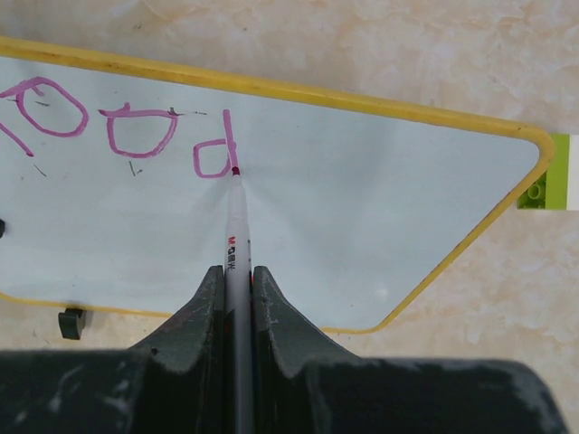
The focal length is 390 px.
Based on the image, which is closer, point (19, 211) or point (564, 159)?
point (19, 211)

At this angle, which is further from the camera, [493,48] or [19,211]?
[493,48]

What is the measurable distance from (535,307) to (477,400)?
41.1 centimetres

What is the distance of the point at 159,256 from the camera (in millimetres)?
236

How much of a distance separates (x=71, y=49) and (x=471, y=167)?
0.17 m

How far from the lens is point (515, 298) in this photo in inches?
14.76

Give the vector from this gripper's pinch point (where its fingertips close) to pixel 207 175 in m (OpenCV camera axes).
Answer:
(-0.022, -0.041, 0.037)

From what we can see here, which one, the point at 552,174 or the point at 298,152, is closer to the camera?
the point at 298,152

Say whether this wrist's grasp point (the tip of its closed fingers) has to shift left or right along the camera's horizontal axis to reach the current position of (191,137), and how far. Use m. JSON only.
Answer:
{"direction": "left", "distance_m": 0.025}

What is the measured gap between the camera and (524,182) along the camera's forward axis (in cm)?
19.5

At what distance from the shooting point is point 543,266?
38.0cm

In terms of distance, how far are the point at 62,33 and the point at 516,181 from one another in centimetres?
33.2

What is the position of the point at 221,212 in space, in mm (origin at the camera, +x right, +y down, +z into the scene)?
(-37, -2, 206)

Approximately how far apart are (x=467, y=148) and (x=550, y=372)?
0.32 meters

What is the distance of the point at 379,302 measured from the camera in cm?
28.7

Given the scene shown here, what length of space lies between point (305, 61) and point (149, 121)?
20.9cm

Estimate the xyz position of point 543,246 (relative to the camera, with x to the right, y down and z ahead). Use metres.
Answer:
(0.232, 0.027, 0.379)

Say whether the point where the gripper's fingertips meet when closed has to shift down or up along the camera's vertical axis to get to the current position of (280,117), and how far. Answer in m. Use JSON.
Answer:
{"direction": "up", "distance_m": 0.062}

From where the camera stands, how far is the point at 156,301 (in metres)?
0.28

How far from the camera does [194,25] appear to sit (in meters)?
0.32

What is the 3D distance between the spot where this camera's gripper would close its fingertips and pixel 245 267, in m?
0.01

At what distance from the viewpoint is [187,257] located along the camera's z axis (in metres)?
0.24

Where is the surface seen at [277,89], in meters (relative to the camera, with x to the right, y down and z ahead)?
(-0.005, -0.049, 0.151)

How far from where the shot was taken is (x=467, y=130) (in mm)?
170

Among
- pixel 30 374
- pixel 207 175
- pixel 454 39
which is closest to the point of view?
pixel 30 374

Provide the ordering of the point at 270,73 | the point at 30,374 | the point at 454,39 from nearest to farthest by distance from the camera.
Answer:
the point at 30,374
the point at 270,73
the point at 454,39

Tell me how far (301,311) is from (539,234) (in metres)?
0.24
